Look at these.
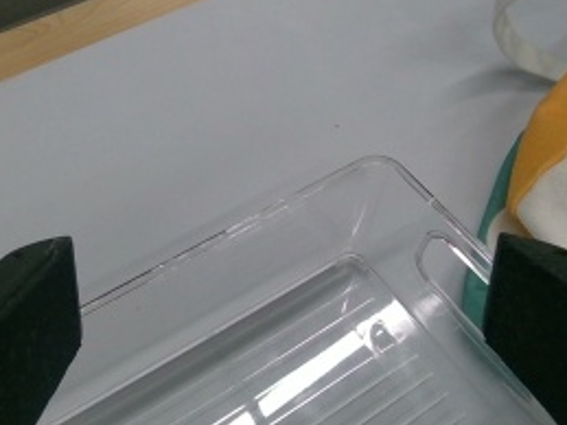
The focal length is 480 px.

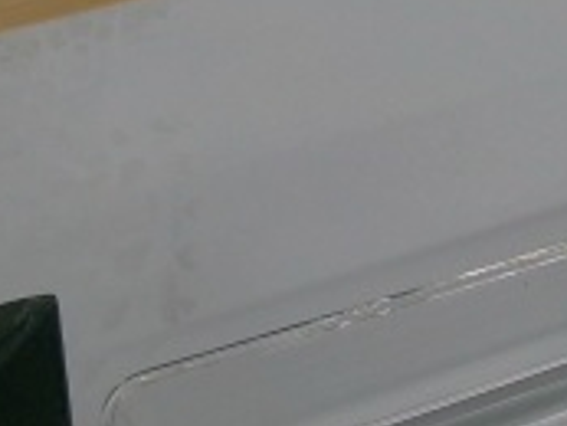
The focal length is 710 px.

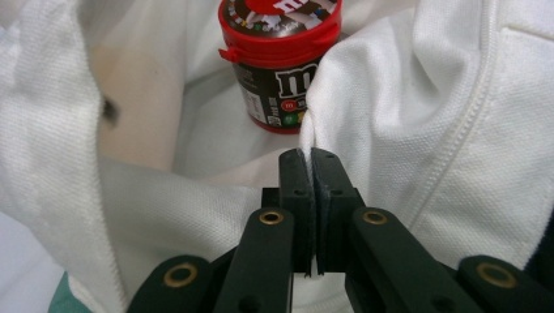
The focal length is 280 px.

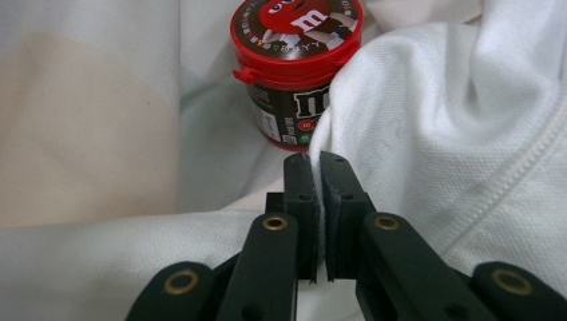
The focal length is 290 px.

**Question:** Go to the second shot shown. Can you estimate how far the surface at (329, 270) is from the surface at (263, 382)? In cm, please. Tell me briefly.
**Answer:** Estimated: 5.1 cm.

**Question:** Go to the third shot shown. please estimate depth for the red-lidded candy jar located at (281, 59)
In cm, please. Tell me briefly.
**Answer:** Around 13.7 cm.

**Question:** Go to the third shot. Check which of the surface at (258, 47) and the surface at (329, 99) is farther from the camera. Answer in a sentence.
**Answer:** The surface at (258, 47) is further.

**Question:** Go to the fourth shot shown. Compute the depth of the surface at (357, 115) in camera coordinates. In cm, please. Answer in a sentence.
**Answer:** I'd say 11.3 cm.

